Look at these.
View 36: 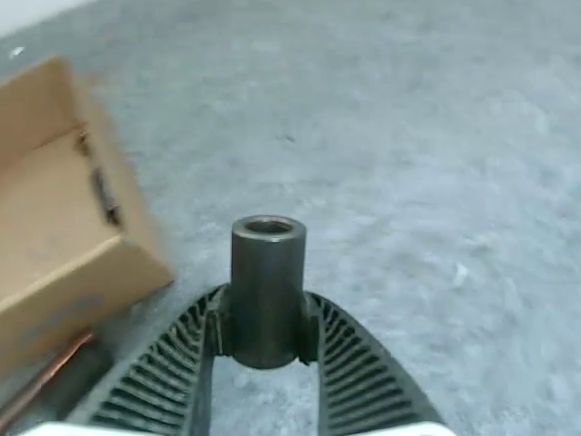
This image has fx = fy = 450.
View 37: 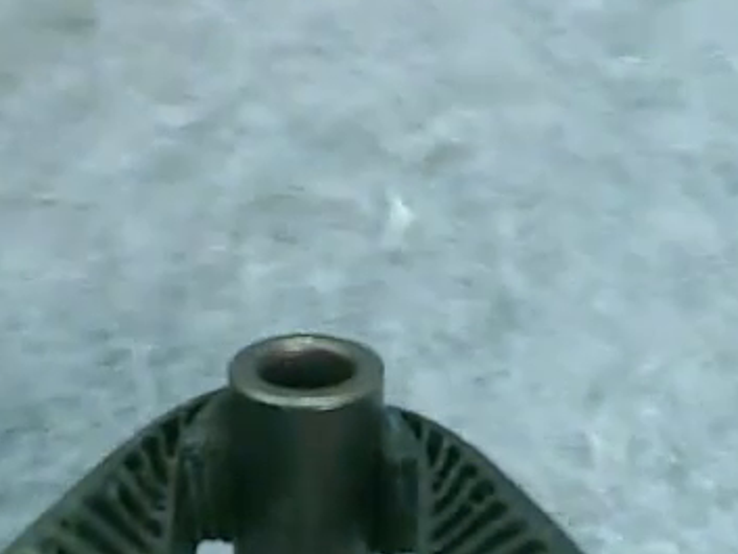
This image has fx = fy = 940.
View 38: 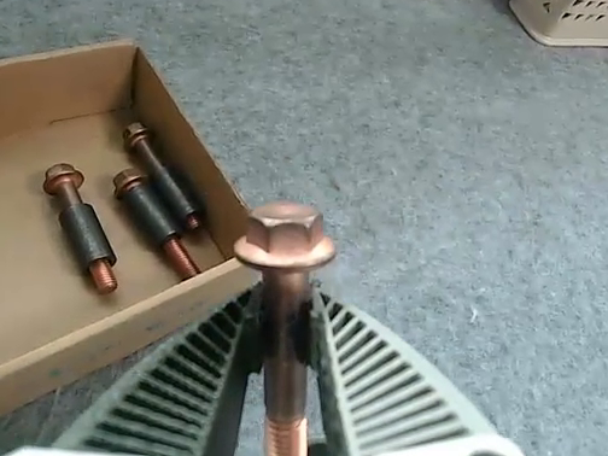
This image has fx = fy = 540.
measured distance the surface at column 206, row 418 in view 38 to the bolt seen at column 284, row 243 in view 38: 3.6 centimeters
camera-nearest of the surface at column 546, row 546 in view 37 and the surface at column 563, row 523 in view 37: the surface at column 546, row 546 in view 37
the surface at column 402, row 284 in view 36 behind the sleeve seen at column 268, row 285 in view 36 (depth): 10.3 centimeters
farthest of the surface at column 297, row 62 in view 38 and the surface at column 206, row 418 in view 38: the surface at column 297, row 62 in view 38
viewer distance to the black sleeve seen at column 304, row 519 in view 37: 11.5 centimeters
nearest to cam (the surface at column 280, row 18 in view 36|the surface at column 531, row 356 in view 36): the surface at column 531, row 356 in view 36
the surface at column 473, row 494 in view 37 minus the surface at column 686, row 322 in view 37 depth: -7.1 centimeters
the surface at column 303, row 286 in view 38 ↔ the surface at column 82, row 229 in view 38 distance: 19.5 centimeters
